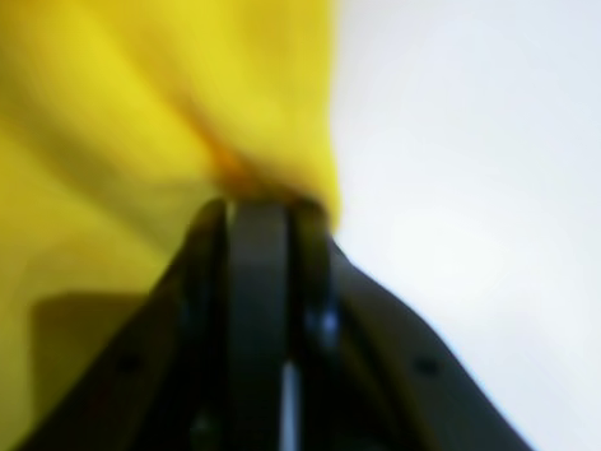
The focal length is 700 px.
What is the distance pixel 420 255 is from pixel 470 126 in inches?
0.82

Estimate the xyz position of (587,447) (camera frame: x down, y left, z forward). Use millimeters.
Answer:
(38, -49, 117)

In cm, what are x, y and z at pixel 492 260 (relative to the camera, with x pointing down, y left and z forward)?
(0.6, -3.0, 11.3)

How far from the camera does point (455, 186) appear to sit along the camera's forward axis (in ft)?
0.366

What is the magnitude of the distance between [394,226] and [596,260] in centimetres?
3.3

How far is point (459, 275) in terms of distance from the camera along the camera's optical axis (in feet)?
0.369

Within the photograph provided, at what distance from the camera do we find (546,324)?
11.4 cm

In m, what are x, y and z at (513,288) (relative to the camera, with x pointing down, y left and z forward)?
(0.010, -0.034, 0.113)

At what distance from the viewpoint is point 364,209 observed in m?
0.110

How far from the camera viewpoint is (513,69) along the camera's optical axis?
0.111 m

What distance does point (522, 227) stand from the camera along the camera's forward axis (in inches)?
4.44

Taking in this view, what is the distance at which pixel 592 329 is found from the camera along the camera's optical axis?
0.115 meters

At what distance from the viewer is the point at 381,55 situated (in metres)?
0.110

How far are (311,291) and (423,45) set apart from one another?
43mm

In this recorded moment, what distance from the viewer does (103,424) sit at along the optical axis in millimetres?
70
